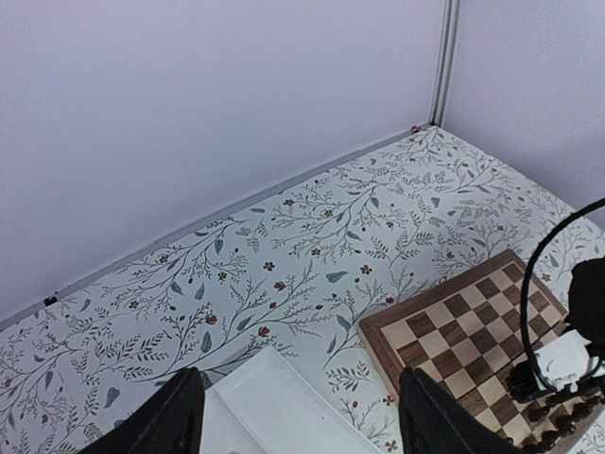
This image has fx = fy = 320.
Along the tool axis, the board at (473, 326) sits beyond the tool tip by 200 mm.
Relative to the gripper, the board at (473, 326) is on the right.
